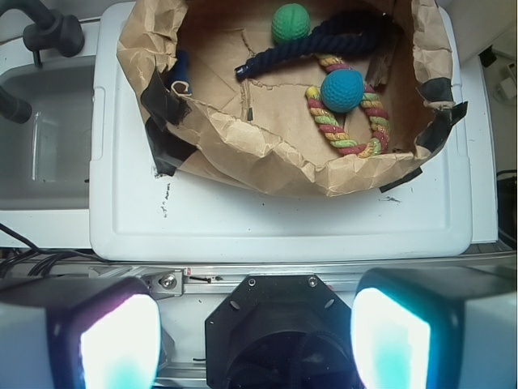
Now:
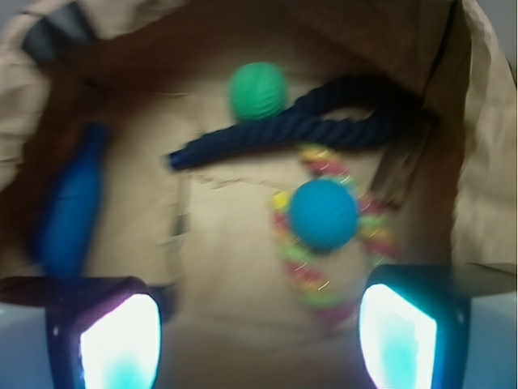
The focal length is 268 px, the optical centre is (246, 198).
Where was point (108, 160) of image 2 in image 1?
[190, 78]
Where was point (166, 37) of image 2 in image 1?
out of view
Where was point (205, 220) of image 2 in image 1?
[264, 109]
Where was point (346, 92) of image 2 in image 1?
[345, 21]
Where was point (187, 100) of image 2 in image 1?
[240, 34]
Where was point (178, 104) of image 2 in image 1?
[234, 37]
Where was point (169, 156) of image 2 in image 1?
[236, 70]
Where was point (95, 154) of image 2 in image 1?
[185, 72]
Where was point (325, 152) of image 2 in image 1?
[337, 59]
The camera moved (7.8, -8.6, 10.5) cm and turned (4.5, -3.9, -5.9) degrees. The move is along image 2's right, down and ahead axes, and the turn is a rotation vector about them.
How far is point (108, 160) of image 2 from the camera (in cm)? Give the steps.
In image 1: (190, 78)
Lens distortion: small
Without the rotation = (190, 78) rotated by (-4.5, 3.9, 5.9) degrees = (221, 100)
Shift in x = 221 - 108 = 113 px
Pixels from centre = 221 - 246 = -25 px
Depth = (focal length × move right - pixels from centre × move ahead) / shift = (268 × 7.8 - (-25) × 10.5) / 113 = (2090.4 - (-262.5)) / 113 = 2352.9 / 113 = 20.8 cm
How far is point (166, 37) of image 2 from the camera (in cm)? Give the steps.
In image 1: out of view, so can't triangulate
Depth ≈ 18.2 cm
